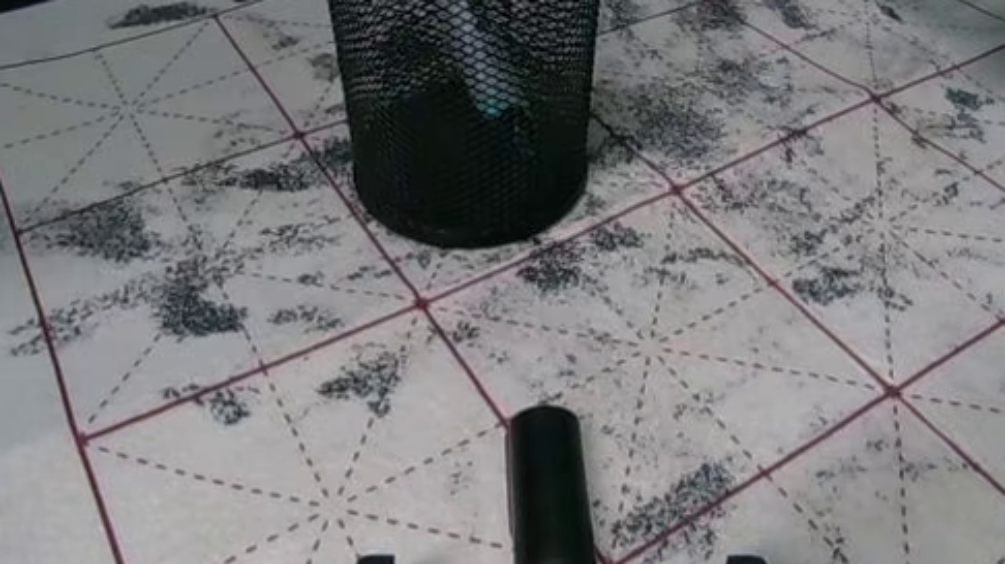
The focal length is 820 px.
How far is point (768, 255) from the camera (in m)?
0.266
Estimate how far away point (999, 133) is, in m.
0.309
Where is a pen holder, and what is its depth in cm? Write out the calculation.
Location: (470, 50)
Edges: (339, 65), (596, 14)
Size in the image = sqrt((596 - 339)**2 + (65 - 14)**2) = 262 px
True size ~ 7.5 cm
Depth = focal length * true size / size in the image = 820 * 7.5 / 262 = 23.5 cm
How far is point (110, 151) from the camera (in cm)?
29.6
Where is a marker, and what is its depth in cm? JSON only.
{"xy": [549, 480], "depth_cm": 19.3}
